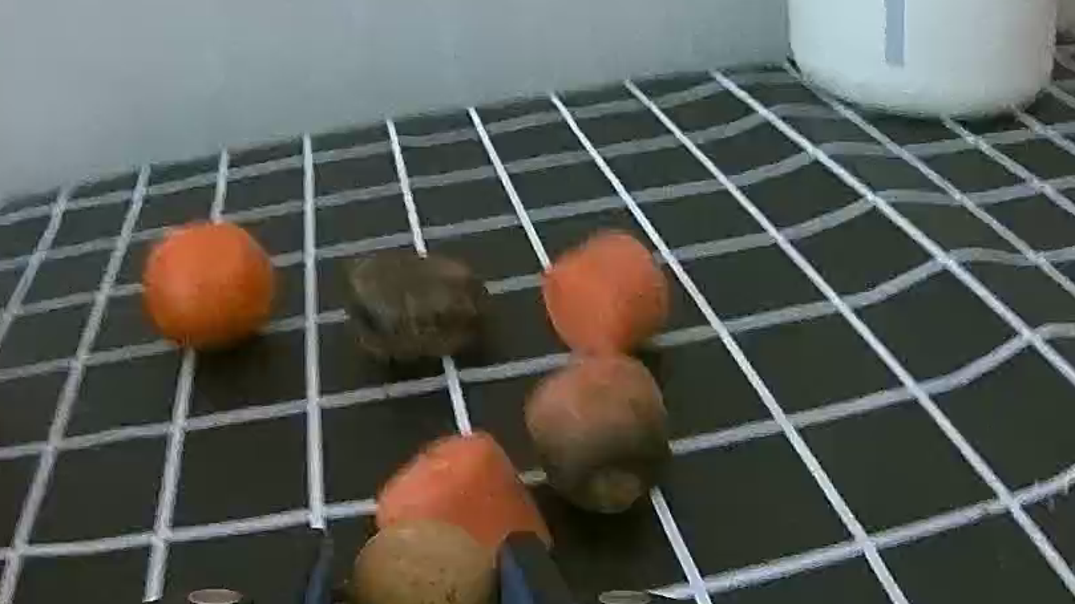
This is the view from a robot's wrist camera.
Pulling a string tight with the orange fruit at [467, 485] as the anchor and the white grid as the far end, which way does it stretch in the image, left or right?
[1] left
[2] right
2
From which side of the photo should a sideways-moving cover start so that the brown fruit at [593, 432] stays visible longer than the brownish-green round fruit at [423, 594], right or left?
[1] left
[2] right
1
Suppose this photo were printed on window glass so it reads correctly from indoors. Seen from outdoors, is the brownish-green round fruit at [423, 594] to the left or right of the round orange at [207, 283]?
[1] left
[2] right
1
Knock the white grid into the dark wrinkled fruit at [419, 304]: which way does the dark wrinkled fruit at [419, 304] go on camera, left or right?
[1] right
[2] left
2
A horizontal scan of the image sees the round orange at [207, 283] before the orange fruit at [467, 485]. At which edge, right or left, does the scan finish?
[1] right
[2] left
1
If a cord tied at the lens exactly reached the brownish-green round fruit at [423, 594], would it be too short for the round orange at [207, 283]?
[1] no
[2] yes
2
